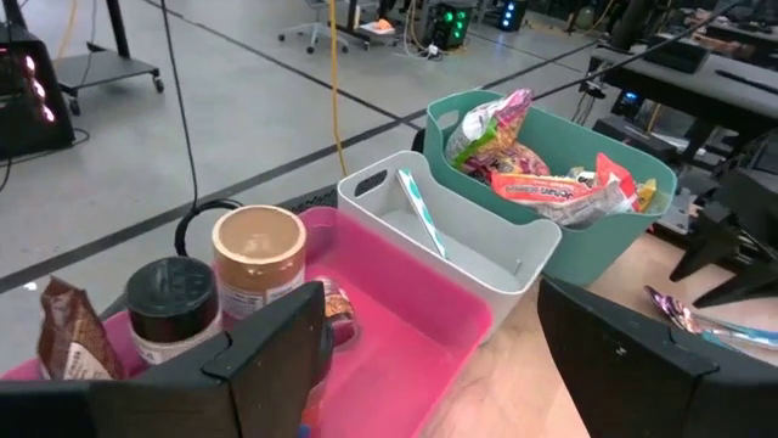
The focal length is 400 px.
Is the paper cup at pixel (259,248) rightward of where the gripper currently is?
No.
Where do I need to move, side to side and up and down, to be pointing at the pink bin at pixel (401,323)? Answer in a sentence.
The gripper is lined up with the pink bin at pixel (401,323) once it moves 2 mm to the left and 153 mm down.
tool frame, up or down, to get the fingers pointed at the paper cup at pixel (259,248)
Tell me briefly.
Move the gripper down.
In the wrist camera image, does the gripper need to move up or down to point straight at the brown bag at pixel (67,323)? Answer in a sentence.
To point straight at the brown bag at pixel (67,323), the robot's hand shifts in its camera picture down.
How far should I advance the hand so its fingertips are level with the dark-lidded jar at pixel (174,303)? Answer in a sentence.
The approach depth from the fingertips to the dark-lidded jar at pixel (174,303) is about 78 mm.
